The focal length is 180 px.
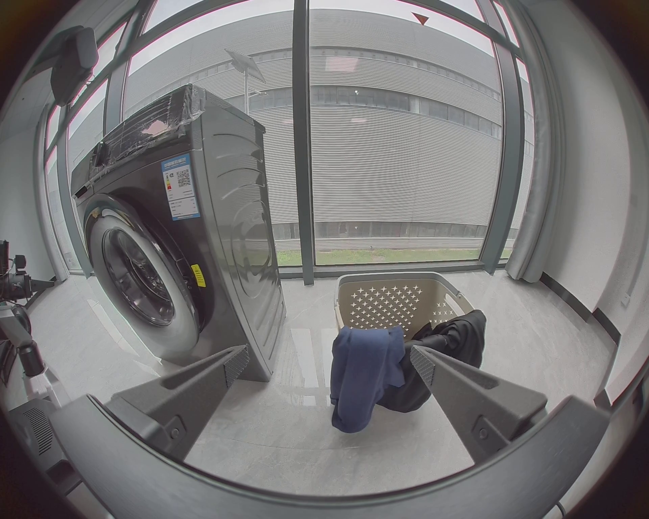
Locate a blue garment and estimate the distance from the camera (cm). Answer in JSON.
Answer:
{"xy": [364, 371], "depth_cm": 31.2}

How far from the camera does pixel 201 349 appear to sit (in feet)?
1.485

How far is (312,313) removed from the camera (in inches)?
35.07

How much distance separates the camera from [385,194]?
1022 millimetres

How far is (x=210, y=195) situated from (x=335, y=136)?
33.89 inches

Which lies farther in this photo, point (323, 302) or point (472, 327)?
point (323, 302)

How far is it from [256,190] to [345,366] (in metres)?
0.528

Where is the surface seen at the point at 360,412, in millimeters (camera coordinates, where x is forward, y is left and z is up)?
(329, -83, -362)

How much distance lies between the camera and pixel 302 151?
760mm

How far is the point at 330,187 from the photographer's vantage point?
0.998m

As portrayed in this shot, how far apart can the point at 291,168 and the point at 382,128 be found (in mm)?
574

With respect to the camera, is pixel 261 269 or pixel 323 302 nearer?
pixel 261 269

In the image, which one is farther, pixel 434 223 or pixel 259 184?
pixel 434 223

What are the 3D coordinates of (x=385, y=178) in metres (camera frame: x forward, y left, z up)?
(0.976, -0.365, 0.489)

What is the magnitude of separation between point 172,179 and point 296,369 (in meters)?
0.700

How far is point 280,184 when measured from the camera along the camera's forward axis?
0.956 meters

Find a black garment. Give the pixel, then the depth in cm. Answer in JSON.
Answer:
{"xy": [463, 334], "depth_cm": 31.9}

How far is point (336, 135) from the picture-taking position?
85.8 cm

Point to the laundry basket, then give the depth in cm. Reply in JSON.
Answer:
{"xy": [398, 304], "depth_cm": 60.8}

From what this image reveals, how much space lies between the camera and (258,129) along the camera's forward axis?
1.537ft
